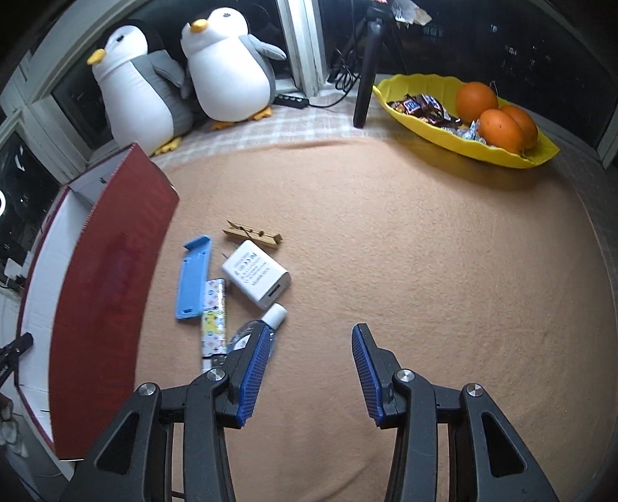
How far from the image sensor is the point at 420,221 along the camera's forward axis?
0.205m

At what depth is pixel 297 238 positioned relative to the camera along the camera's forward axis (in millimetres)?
214

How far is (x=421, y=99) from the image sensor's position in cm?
24.4

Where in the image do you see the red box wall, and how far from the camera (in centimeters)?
(112,278), 16.2 centimeters

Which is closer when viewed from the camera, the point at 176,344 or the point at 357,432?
the point at 357,432

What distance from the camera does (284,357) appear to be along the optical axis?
0.172 m

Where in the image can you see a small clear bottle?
(243,335)

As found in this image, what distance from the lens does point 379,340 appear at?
16.8 centimetres

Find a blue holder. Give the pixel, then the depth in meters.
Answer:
(194, 277), 0.201 meters

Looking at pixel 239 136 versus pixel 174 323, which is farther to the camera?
pixel 239 136

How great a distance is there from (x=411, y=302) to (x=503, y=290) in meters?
0.098

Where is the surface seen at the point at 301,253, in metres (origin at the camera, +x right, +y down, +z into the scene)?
(-0.007, -0.013, 0.207)

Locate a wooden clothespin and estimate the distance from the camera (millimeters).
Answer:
[253,234], 209 millimeters

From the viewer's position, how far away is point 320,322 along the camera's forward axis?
7.09 inches

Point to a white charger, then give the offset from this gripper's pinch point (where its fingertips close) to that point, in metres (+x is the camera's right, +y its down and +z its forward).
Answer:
(257, 279), offset (-0.040, -0.028, 0.048)

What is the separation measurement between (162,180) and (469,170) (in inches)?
14.40

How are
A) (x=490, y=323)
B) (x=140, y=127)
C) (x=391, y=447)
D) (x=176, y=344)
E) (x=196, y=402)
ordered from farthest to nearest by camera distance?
1. (x=140, y=127)
2. (x=176, y=344)
3. (x=490, y=323)
4. (x=391, y=447)
5. (x=196, y=402)

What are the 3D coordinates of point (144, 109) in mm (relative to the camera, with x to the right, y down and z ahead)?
(-268, -257, 251)

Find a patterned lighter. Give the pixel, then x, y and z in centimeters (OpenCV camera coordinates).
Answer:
[213,321], at (-7.8, 4.3, 18.1)

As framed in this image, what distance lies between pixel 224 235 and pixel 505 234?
0.294m

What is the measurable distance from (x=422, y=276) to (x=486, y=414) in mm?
144

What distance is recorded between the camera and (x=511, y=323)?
0.152 m

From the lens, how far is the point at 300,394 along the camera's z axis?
159 millimetres
